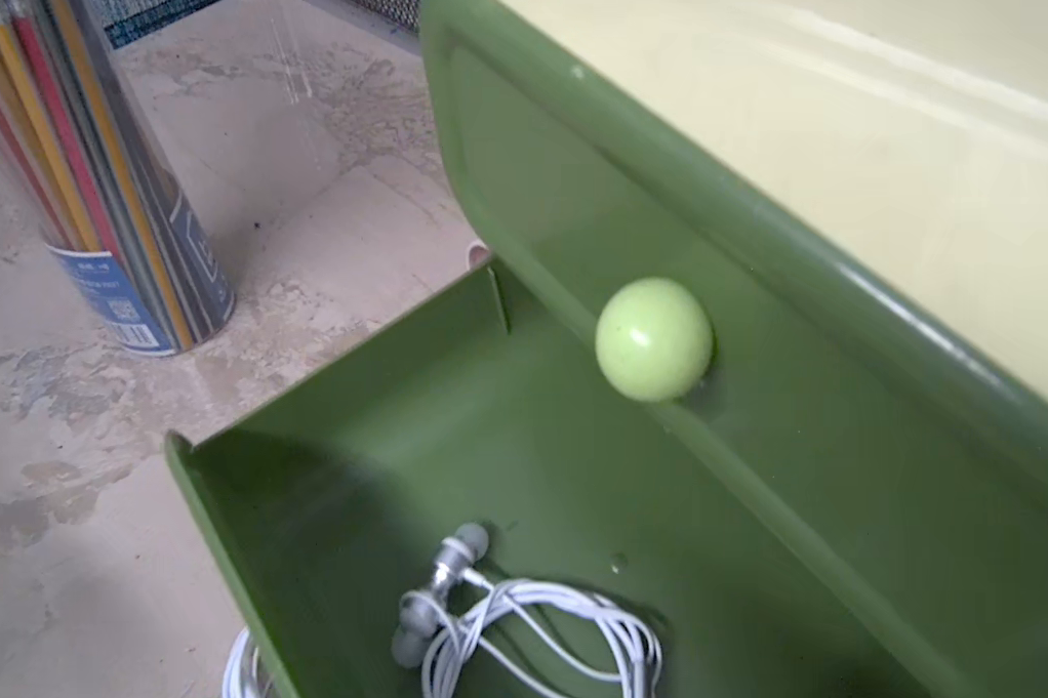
Question: What's the actual width across the round knob at column 651, row 334?
A) 0.9 in
B) 1.9 in
C) 3.8 in
D) 0.5 in
Answer: A)

Question: Where along the depth axis is the round knob at column 651, row 334, counting from the camera?
A) 11.9 in
B) 5.5 in
Answer: B)

